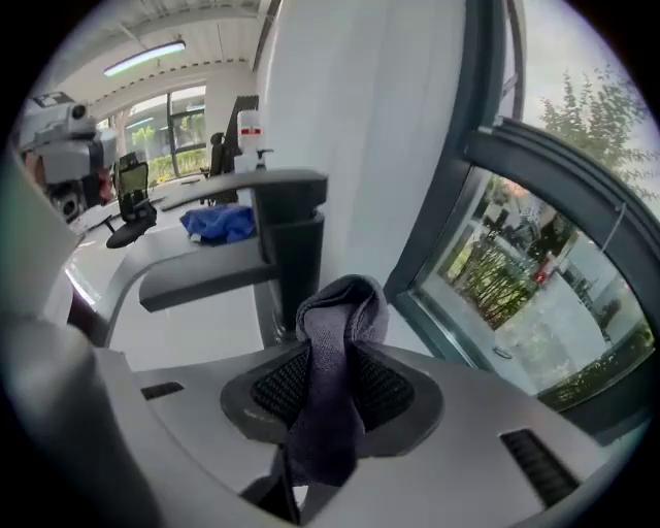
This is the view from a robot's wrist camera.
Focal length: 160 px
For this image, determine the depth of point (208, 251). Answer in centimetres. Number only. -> 10.7
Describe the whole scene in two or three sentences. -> A gripper holds a dark grey-purple cloth between its black textured pads in a bright, white-walled room. Behind it are a dark grey armrest-like object, a crumpled blue cloth on a white surface, and black office chairs. A dark-framed window on the right shows greenery outside.
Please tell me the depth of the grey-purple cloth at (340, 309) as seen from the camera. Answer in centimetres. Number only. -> 10.8
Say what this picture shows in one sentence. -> A wide-angle view shows a gripper holding a dark cloth in a bright room with office chairs and windows.
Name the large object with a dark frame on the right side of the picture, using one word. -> Window
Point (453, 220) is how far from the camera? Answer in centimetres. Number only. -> 42.1
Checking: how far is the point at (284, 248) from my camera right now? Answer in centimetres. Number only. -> 10.2
